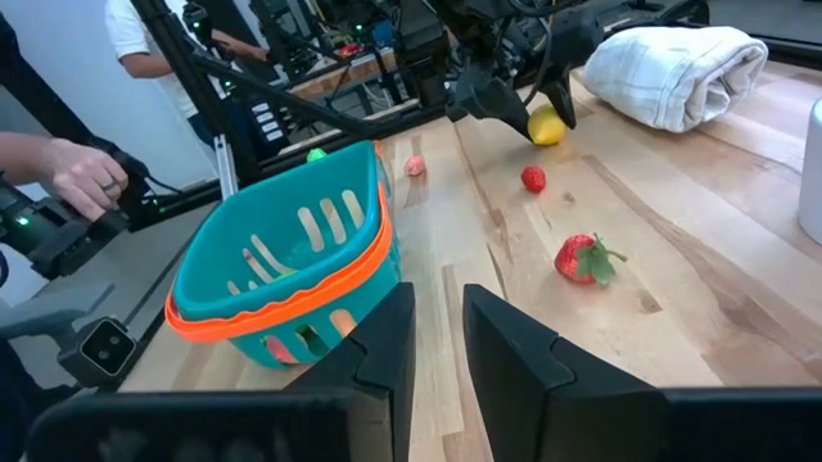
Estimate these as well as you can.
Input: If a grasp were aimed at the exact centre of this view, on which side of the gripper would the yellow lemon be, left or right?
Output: right
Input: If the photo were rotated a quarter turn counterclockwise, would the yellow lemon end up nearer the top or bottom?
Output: top
